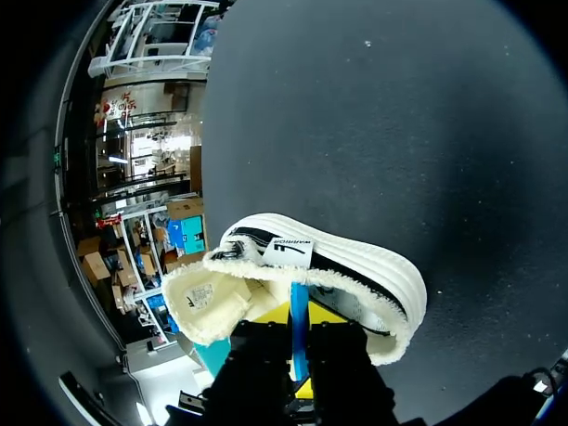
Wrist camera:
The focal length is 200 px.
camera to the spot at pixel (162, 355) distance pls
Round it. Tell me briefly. Approximately 217 cm.
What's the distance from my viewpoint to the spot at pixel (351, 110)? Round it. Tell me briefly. Estimated at 13 cm.
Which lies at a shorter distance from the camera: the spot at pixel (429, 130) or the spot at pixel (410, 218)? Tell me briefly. The spot at pixel (429, 130) sits closer.
